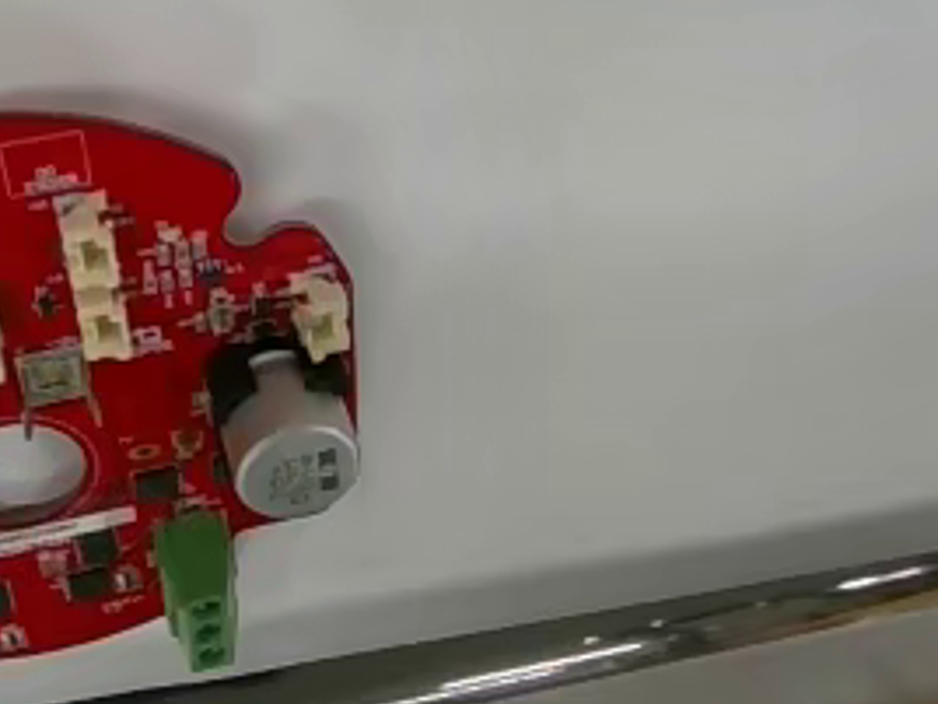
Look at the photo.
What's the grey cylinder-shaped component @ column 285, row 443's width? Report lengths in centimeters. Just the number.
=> 1.5
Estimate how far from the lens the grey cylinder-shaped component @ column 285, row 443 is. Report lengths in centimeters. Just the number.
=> 16.3
